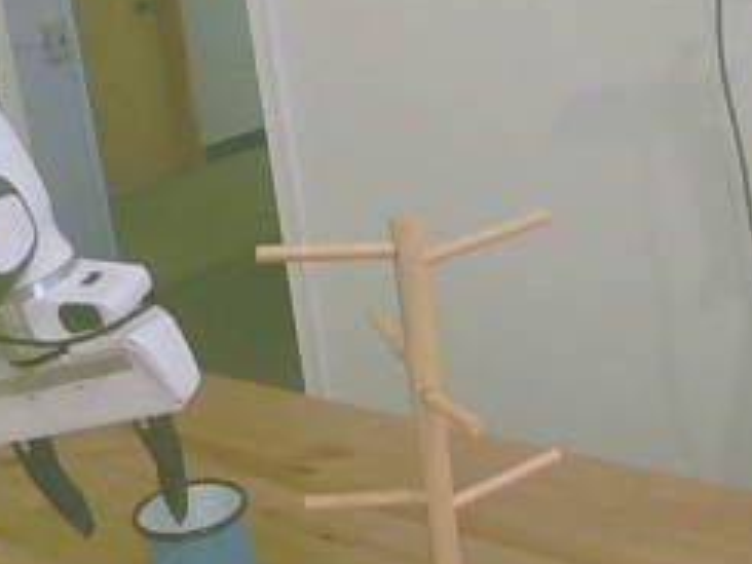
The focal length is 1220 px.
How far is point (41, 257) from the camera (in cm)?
85.5
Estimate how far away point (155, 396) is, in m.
0.878
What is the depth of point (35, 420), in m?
0.916
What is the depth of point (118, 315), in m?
0.844
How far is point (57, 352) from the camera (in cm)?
87.7
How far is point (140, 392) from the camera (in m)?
0.880
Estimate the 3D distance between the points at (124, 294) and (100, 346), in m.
0.043
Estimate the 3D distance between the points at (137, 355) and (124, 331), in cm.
2.4
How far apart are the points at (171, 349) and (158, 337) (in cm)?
1.4
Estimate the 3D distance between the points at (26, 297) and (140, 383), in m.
0.102
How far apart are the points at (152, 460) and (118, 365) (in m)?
0.084
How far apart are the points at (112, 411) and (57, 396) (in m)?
0.044
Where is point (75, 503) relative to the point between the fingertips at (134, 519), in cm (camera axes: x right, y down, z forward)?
-4.6, -1.2, 0.1
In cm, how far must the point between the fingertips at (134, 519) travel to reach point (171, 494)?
5.5
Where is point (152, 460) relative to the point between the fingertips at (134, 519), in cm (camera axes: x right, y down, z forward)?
2.1, -5.4, -4.2
